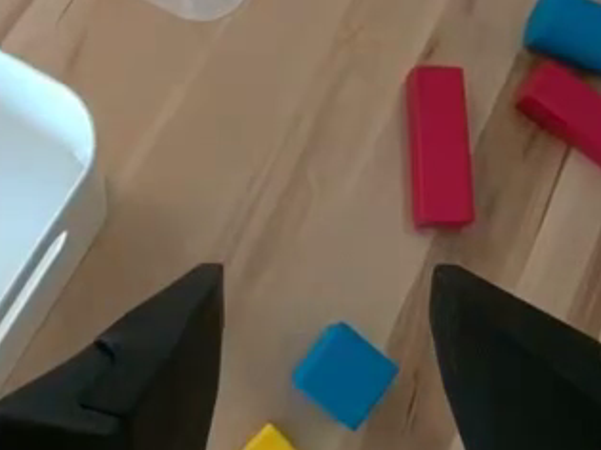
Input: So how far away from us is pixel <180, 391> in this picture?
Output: Approximately 72 mm.
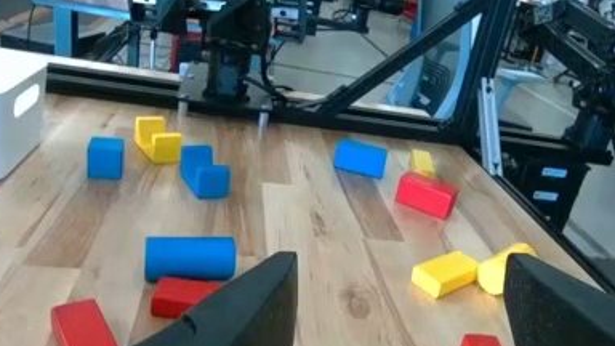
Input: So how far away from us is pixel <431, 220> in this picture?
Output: Approximately 548 mm.
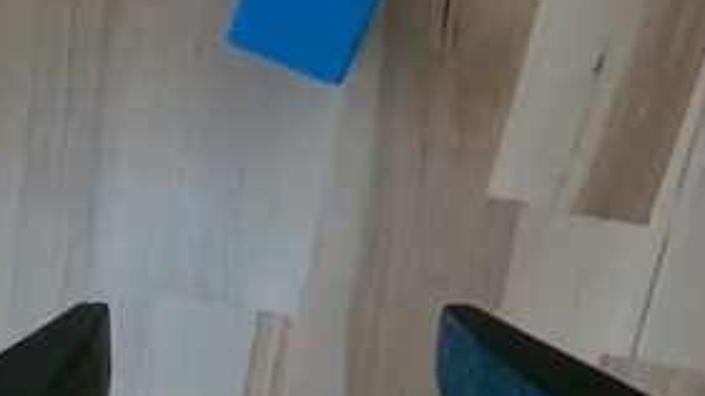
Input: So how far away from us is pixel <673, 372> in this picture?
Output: Approximately 253 mm.
